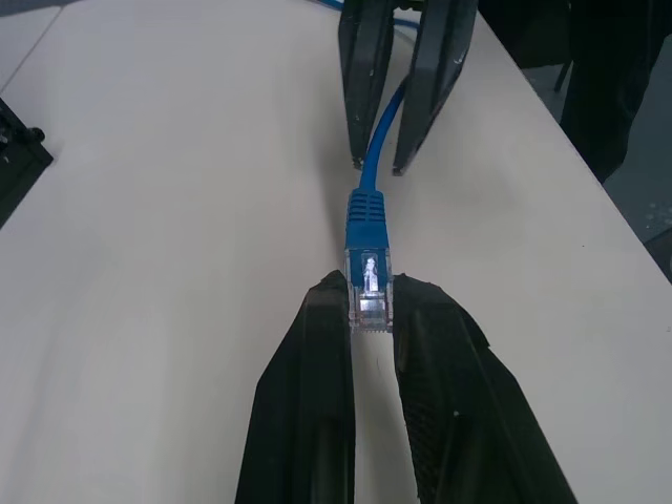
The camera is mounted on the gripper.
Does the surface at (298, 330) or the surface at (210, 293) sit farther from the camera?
the surface at (210, 293)
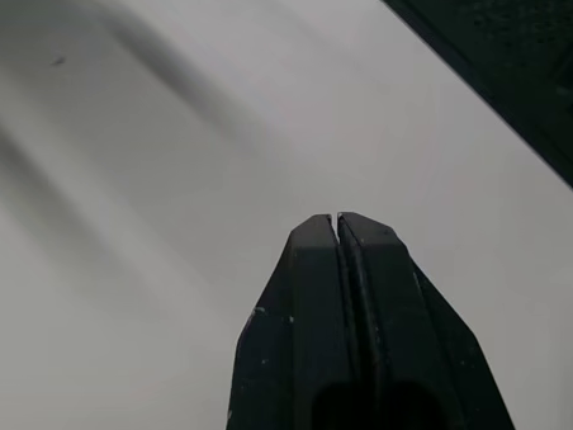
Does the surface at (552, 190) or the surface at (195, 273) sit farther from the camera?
the surface at (552, 190)
